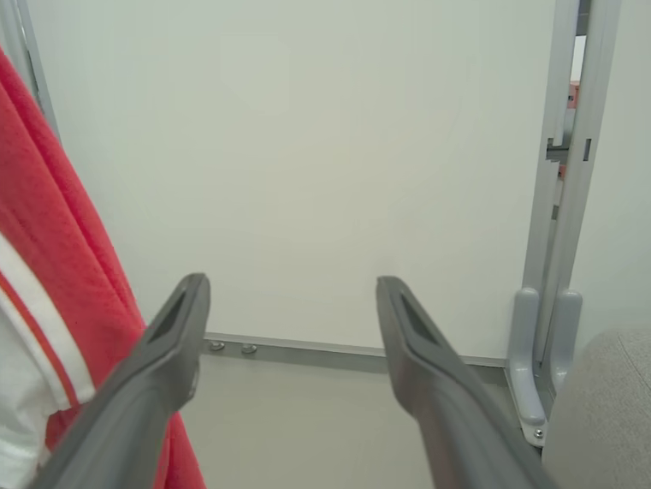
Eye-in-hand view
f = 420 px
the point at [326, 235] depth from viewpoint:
825 millimetres
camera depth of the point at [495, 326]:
822 millimetres
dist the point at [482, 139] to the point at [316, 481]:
621 millimetres
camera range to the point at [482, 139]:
717 millimetres
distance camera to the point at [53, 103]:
833 millimetres
